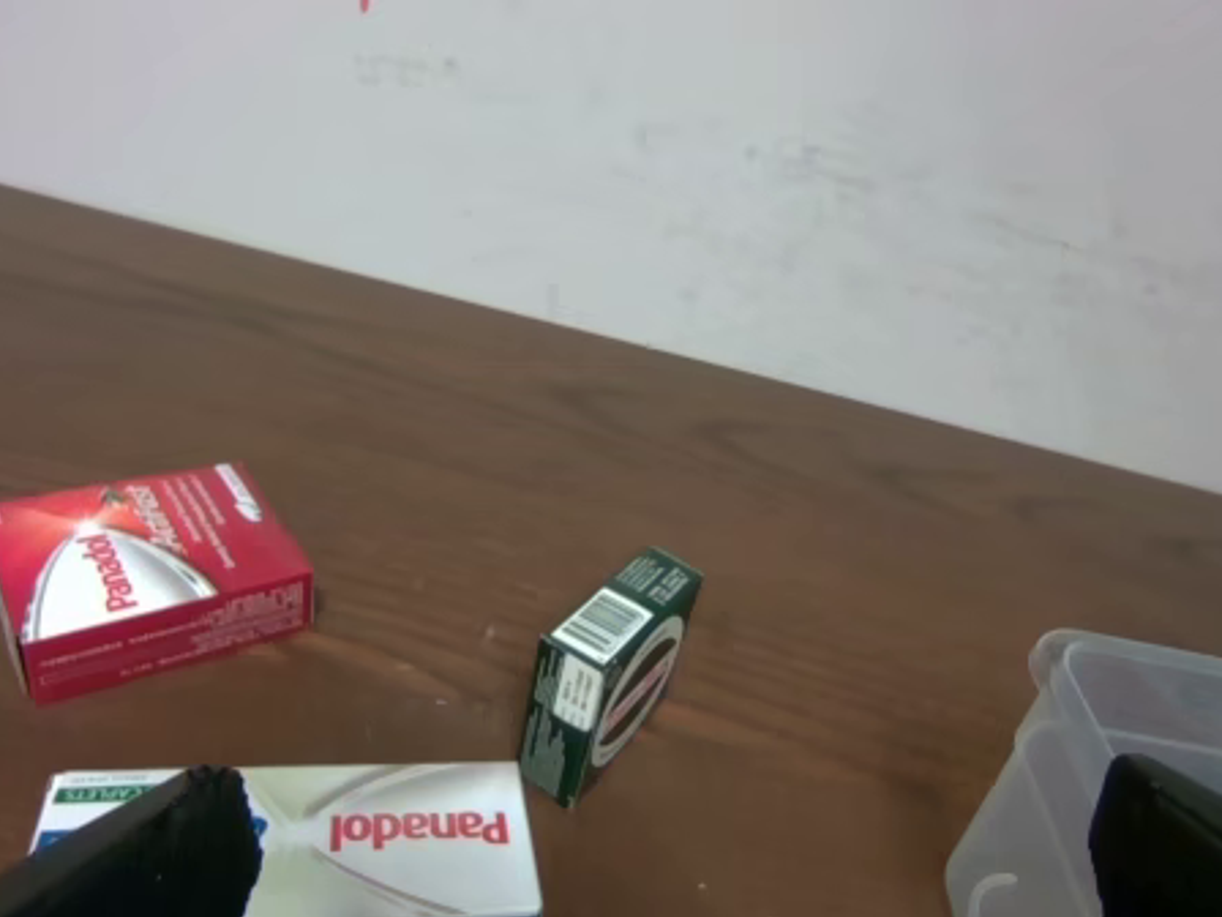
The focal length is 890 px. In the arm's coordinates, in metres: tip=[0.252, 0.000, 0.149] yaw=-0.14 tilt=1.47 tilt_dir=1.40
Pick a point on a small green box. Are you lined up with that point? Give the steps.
Small green box: at (606, 656)
Spot straight below the gripper: below the picture
Error right in the picture: about 0.014 m
Error up in the picture: about 0.131 m
Picture right, in the arm's axes = (cos(yaw), sin(yaw)) = (cos(-0.14), sin(-0.14)) = (0.990, -0.140)
Picture up, in the arm's axes = (-sin(yaw), cos(yaw)) = (0.140, 0.990)
Move = error right * picture right + error up * picture up = 0.014 * (0.990, -0.140) + 0.131 * (0.140, 0.990) = (0.032, 0.128) m
New position = tip + move = (0.252, 0.000) + (0.032, 0.128) = (0.284, 0.128) m
Distance to move = sqrt(0.032^2 + 0.128^2) = 0.132 m
Lined up (within 0.02 m)? 0.132 >= 0.02, so no
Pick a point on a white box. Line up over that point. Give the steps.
White box: at (402, 869)
Spot straight below the gripper: below the picture
Error right in the picture: about -0.028 m
Error up in the picture: about 0.079 m
Picture right, in the arm's axes = (cos(yaw), sin(yaw)) = (cos(-0.14), sin(-0.14)) = (0.990, -0.140)
Picture up, in the arm's axes = (-sin(yaw), cos(yaw)) = (0.140, 0.990)
Move = error right * picture right + error up * picture up = -0.028 * (0.990, -0.140) + 0.079 * (0.140, 0.990) = (-0.017, 0.082) m
New position = tip + move = (0.252, 0.000) + (-0.017, 0.082) = (0.235, 0.082) m
Distance to move = sqrt((-0.017)^2 + 0.082^2) = 0.084 m
Already lined up (within 0.02 m)? 0.084 >= 0.02, so no
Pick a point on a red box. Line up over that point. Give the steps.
Red box: at (145, 569)
Spot straight below the gripper: below the picture
Error right in the picture: about -0.135 m
Error up in the picture: about 0.168 m
Picture right, in the arm's axes = (cos(yaw), sin(yaw)) = (cos(-0.14), sin(-0.14)) = (0.990, -0.140)
Picture up, in the arm's axes = (-sin(yaw), cos(yaw)) = (0.140, 0.990)
Move = error right * picture right + error up * picture up = -0.135 * (0.990, -0.140) + 0.168 * (0.140, 0.990) = (-0.110, 0.185) m
New position = tip + move = (0.252, 0.000) + (-0.110, 0.185) = (0.142, 0.185) m
Distance to move = sqrt((-0.110)^2 + 0.185^2) = 0.215 m
Already lined up (within 0.02 m)? 0.215 >= 0.02, so no
